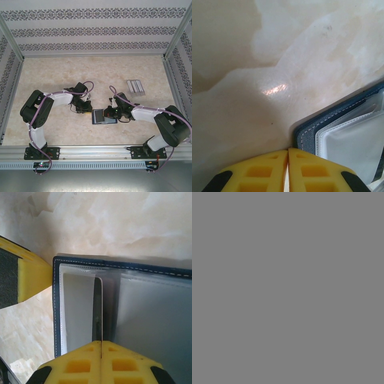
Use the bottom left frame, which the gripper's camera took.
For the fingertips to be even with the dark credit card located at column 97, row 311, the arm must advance 0.9 inches.
